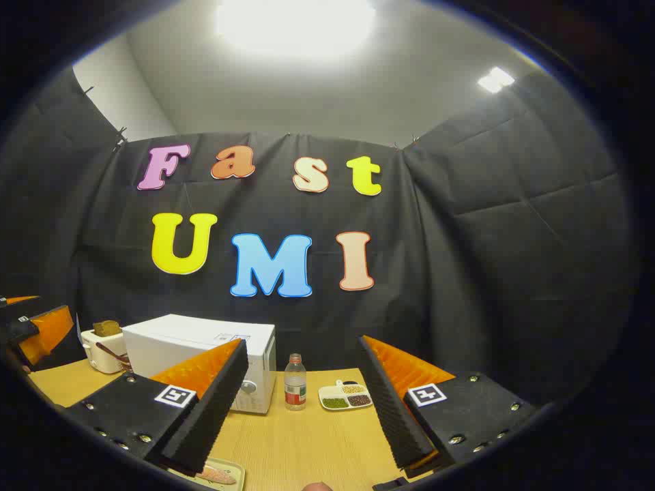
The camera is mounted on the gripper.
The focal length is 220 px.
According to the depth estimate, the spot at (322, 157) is 112.9 cm from the camera.
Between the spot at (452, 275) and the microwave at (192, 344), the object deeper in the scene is the spot at (452, 275).
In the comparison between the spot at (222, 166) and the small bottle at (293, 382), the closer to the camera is the small bottle at (293, 382).
